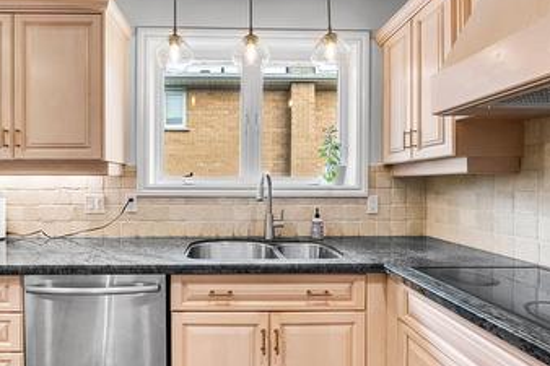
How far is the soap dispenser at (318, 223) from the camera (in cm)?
248.0
